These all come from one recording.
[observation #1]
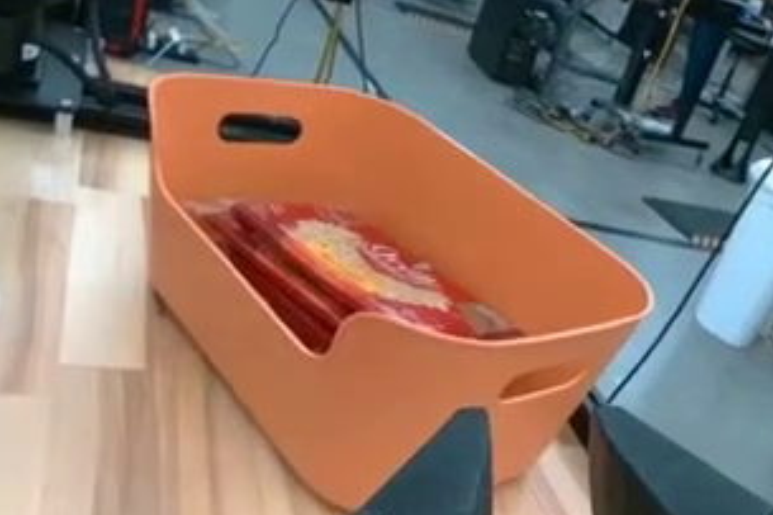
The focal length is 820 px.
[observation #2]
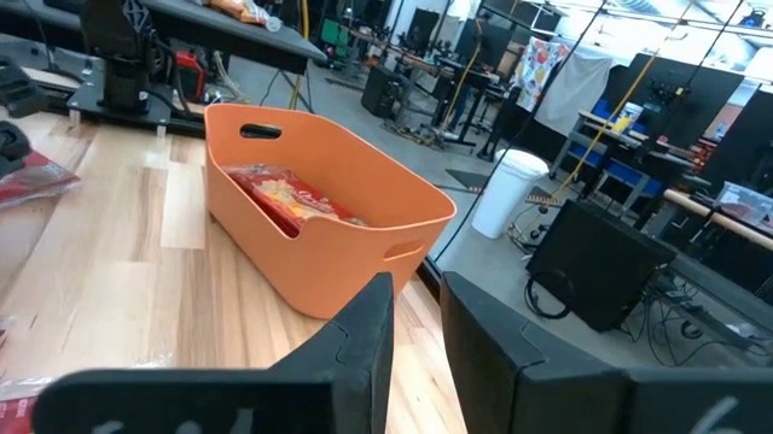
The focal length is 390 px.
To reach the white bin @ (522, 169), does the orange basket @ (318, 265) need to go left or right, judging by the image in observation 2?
right
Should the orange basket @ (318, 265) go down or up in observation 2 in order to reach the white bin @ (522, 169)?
up
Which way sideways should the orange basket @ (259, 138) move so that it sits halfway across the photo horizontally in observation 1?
right
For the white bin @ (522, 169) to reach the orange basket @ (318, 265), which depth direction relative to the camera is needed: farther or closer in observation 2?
closer
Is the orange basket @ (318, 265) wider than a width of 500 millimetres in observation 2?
no
